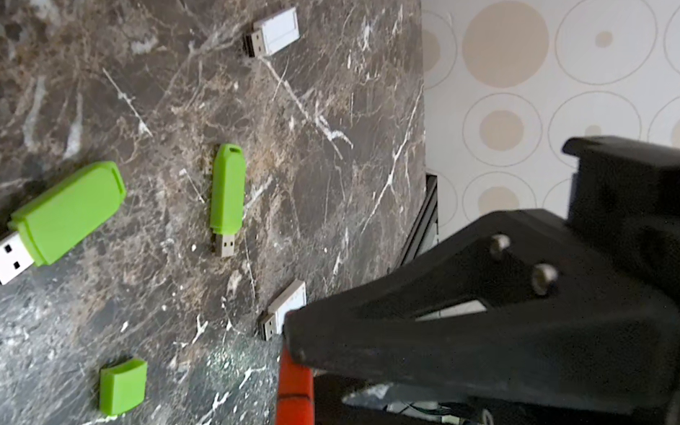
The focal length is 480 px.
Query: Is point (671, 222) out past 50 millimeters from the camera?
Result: Yep.
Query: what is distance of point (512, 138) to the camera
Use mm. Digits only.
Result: 721
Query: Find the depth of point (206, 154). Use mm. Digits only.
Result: 239
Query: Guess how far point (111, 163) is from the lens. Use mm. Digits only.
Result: 175
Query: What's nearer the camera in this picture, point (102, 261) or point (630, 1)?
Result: point (102, 261)
